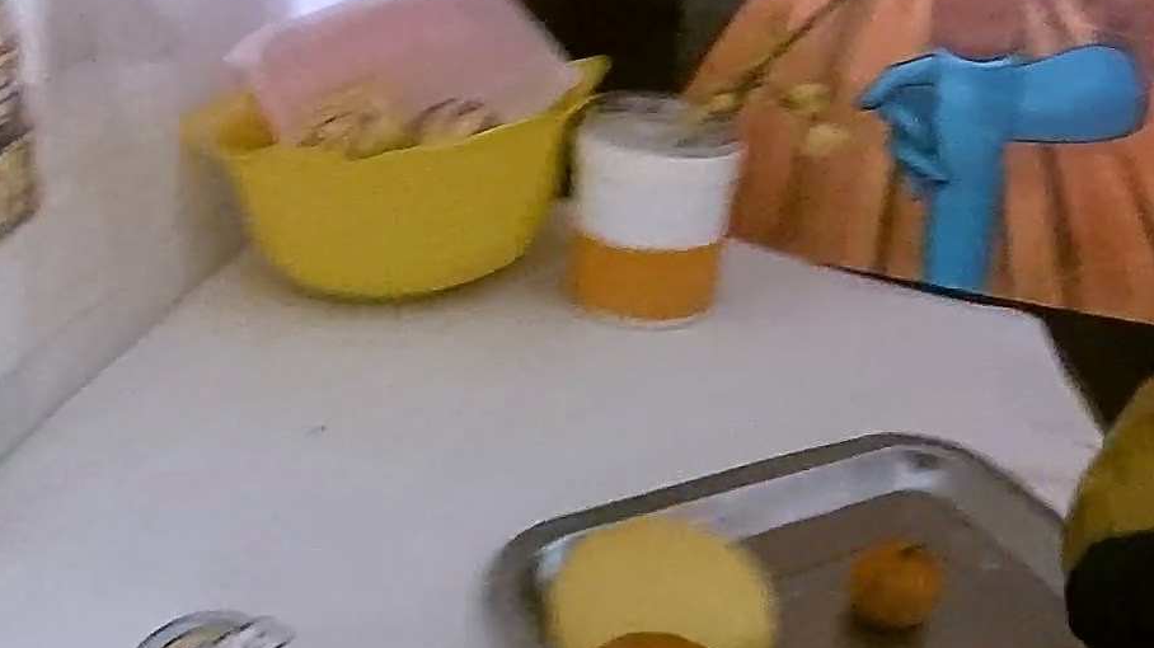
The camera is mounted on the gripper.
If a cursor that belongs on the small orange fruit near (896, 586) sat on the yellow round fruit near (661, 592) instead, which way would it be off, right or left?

left

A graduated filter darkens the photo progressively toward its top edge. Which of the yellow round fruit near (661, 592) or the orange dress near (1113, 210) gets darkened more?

the orange dress

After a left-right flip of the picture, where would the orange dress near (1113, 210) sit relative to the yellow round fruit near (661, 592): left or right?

left

